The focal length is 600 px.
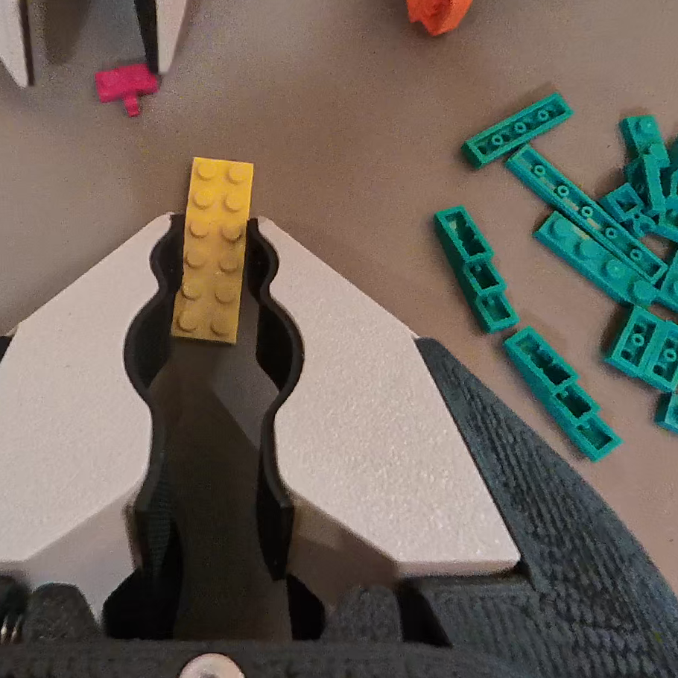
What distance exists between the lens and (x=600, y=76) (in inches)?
7.35

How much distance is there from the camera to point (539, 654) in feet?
0.21

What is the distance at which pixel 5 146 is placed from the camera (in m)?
0.14

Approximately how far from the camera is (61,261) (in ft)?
0.46

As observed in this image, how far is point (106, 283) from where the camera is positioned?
10.1 cm

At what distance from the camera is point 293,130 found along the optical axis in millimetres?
161

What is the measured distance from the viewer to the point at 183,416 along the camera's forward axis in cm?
14.0

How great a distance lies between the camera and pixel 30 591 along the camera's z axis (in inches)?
2.41

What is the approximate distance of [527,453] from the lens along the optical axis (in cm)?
8.4
